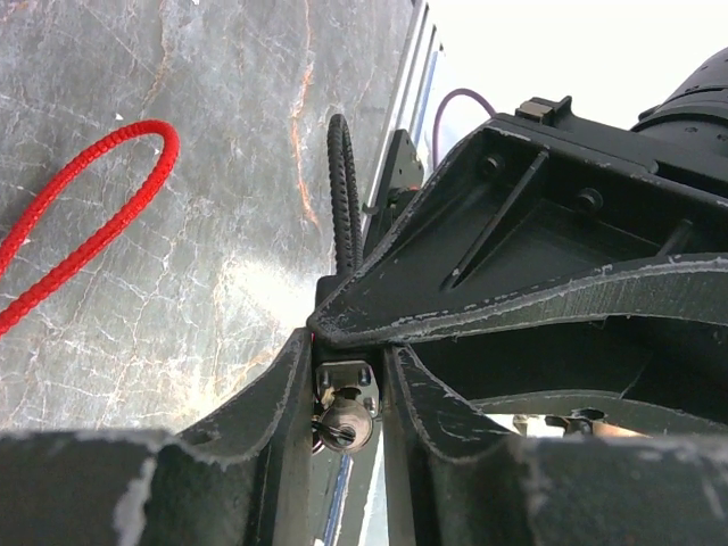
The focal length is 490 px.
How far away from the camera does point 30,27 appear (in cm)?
18.8

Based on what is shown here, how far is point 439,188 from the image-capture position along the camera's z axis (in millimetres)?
146

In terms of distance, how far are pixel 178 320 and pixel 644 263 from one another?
0.213 m

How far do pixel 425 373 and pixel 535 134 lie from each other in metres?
0.081

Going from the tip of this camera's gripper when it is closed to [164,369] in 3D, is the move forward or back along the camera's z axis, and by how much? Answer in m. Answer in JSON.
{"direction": "forward", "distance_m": 0.093}

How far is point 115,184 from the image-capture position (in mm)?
220

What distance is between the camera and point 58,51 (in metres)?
0.198

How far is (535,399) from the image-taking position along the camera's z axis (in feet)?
0.494

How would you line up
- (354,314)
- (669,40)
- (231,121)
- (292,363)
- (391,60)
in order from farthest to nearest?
(669,40)
(391,60)
(231,121)
(354,314)
(292,363)

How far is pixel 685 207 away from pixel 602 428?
81 millimetres

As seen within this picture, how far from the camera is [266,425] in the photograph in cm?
7.7

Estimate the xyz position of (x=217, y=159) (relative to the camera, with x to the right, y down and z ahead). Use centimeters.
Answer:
(-8.4, -6.5, 27.9)

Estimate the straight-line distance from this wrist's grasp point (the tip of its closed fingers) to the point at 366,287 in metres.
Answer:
0.022

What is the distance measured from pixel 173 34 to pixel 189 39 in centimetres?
1.1

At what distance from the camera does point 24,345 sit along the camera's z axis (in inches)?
7.26

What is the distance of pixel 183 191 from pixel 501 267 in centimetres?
18.5

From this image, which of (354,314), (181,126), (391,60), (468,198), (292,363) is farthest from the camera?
(391,60)

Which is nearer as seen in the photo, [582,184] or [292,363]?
[292,363]

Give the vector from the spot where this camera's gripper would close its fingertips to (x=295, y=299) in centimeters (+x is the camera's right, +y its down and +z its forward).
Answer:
(-4.4, 0.0, 19.6)

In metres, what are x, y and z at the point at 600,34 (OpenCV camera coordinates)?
(0.282, -0.285, 0.590)

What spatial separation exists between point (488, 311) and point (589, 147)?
5.6 centimetres

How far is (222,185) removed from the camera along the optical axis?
0.923 ft

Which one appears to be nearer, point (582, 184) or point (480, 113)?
point (582, 184)

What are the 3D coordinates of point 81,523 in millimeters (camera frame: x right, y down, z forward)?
(-18, 16, 30)

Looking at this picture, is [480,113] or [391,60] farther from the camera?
[480,113]

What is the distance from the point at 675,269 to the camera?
0.360 ft

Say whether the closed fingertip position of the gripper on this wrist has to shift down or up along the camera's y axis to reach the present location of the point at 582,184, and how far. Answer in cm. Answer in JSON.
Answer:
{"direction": "up", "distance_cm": 4.3}
